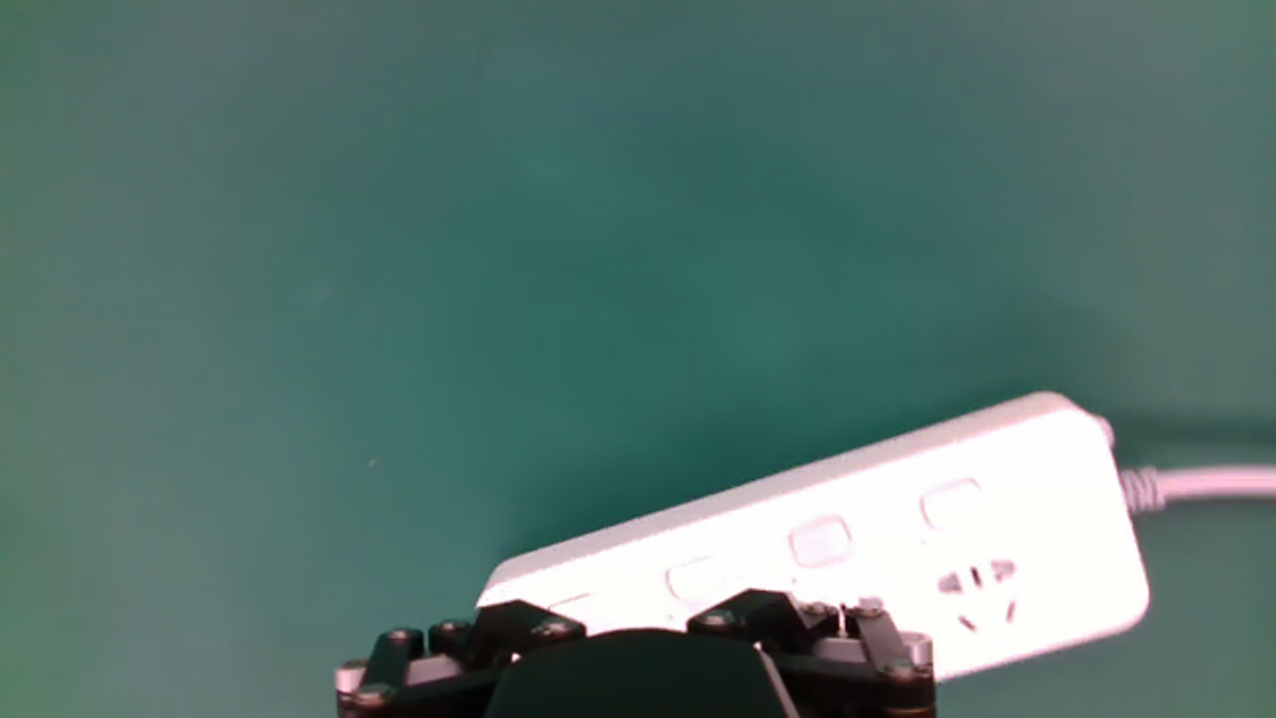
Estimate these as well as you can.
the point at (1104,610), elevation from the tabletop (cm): 2.9
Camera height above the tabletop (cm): 29.2
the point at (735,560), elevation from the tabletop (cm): 2.7
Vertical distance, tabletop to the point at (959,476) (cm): 2.8
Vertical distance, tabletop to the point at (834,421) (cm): 0.0
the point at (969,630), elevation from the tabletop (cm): 2.8
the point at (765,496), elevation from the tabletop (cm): 2.1
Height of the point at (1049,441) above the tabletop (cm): 2.8
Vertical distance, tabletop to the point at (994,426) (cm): 2.4
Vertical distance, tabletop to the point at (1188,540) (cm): 0.0
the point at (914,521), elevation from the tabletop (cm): 2.8
